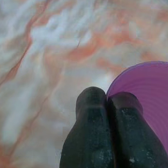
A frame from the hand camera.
**Question:** If I'm looking through this camera, how far away is the surface at (43,151)?
**Answer:** 17.9cm

**Question:** What's the z-distance of the surface at (47,163) from the camera?
**Answer:** 17.2cm

**Question:** Distance of the surface at (38,47) from the lens?
**Answer:** 26.3cm

**Question:** Camera distance of the surface at (88,38)?
**Answer:** 28.9cm

**Question:** Could you estimate how far the surface at (46,125) is from the camera?
**Answer:** 19.5cm

